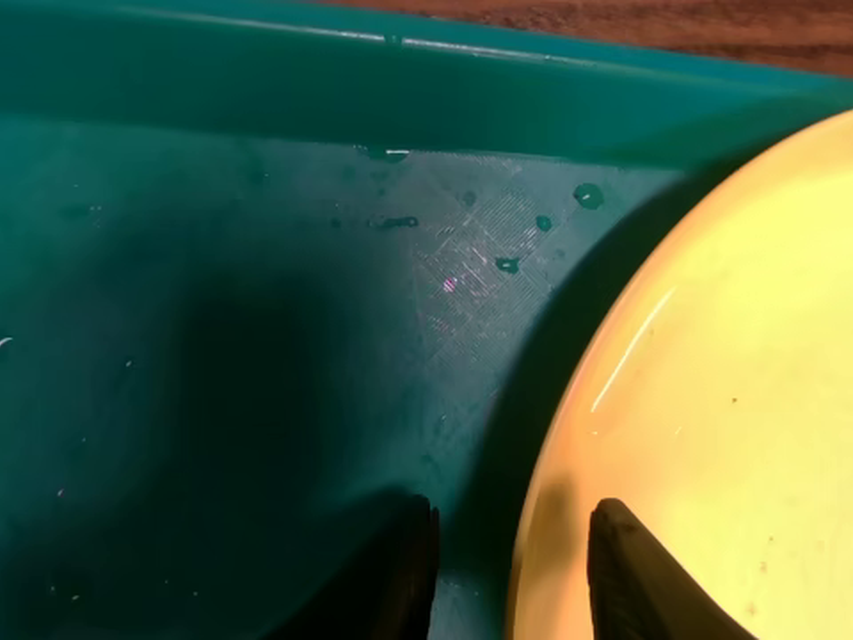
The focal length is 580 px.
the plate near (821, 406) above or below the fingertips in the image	above
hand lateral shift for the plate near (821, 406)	2.6 inches right
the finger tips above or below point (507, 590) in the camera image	above
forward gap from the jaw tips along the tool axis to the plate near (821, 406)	1.2 inches
